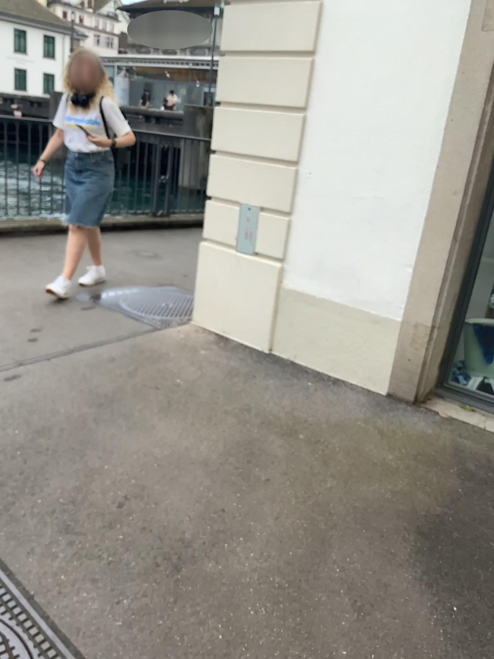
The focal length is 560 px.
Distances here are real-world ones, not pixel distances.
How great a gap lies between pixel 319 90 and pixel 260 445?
1.85m

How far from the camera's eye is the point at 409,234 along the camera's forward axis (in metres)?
2.76

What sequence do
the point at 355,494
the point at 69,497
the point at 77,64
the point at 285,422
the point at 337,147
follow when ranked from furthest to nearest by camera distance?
the point at 77,64
the point at 337,147
the point at 285,422
the point at 355,494
the point at 69,497

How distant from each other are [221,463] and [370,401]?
1.02 meters

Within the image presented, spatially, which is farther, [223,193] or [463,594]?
[223,193]

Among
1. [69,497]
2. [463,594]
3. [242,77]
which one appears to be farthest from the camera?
[242,77]

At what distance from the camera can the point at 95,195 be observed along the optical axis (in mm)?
3879

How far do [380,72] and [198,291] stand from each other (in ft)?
5.60

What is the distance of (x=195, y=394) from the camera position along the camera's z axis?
2787 millimetres

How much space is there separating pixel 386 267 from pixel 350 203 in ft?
1.28

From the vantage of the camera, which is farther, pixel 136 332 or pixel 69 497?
pixel 136 332

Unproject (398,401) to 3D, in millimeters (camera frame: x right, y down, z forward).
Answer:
(807, 419, 2943)

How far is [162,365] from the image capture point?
306 centimetres

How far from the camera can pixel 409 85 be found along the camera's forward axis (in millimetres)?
2631

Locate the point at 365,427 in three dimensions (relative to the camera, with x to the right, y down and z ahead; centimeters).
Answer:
(57, 50, 265)

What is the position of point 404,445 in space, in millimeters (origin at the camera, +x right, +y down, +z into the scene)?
(715, 557, 2521)

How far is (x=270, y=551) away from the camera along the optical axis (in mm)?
1820

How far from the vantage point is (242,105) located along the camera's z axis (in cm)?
325

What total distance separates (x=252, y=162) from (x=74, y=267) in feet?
5.21

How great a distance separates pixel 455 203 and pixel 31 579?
2308 mm

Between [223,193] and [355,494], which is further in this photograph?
[223,193]

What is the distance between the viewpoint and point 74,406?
100 inches

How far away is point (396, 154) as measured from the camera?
273 centimetres
